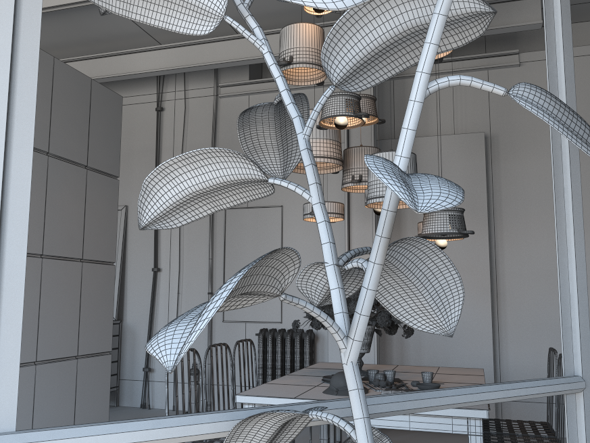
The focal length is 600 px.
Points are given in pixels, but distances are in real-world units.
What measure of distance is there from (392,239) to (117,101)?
3113 mm

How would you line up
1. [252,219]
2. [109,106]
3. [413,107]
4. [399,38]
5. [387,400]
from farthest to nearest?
[252,219]
[109,106]
[387,400]
[399,38]
[413,107]

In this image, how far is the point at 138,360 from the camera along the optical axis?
7.17m

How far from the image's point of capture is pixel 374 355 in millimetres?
5714

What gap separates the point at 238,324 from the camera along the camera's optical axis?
6869 mm

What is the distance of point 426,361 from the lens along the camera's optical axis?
6072mm

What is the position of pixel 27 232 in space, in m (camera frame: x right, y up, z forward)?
(-0.22, -0.01, 0.49)

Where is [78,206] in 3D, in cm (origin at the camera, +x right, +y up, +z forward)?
(-186, 13, 510)

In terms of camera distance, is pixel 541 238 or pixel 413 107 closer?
pixel 413 107

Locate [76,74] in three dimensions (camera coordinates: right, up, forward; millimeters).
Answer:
(-1894, 1274, 5128)

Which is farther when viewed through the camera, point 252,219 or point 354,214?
point 252,219

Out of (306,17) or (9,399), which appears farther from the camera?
(306,17)

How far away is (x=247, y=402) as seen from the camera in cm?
307

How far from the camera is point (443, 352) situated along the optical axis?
6.04 metres

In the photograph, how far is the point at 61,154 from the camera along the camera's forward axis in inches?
193

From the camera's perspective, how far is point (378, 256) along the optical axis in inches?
14.5

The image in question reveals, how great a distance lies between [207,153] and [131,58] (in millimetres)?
7034

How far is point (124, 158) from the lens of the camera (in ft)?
24.9

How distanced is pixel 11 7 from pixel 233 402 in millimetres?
4048

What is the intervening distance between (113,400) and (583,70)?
640 cm

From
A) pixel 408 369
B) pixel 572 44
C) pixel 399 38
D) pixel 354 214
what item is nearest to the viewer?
pixel 399 38

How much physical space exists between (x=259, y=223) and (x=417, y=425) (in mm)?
4307

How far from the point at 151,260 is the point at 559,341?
4.61 m
